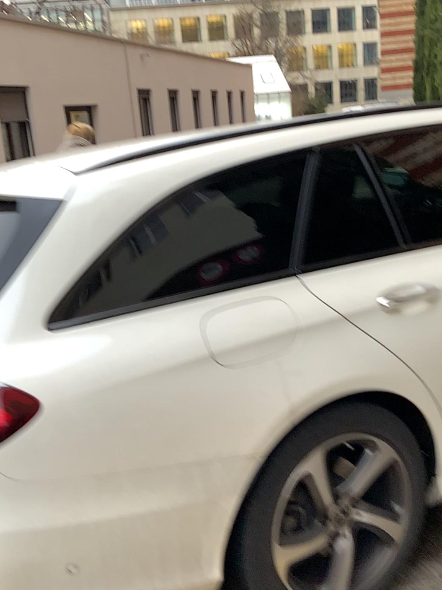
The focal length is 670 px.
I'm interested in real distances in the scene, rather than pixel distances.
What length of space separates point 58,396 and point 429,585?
4.33ft

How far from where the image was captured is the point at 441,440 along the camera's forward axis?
2.07m

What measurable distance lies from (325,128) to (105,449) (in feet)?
3.89

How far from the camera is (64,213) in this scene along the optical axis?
171 centimetres

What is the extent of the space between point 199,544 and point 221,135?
1111mm

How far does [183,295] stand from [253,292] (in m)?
0.19

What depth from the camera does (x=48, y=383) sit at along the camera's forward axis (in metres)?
1.55

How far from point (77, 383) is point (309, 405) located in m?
0.61

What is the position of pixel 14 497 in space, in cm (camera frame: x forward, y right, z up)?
(153, -46, -45)

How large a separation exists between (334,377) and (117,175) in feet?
2.63

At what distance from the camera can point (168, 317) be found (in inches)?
67.1

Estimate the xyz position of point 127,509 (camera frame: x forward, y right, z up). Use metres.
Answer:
(1.61, -0.22, -0.50)

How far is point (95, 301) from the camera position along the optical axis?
1.69 m

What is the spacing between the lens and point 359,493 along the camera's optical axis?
1.97m

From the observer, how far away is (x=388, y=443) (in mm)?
1970

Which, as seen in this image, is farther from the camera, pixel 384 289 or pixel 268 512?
pixel 384 289

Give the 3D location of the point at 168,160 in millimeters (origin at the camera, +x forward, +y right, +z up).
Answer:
(1884, -150, 382)

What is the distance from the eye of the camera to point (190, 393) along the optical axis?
1.66 meters

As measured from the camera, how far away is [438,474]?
2.12m
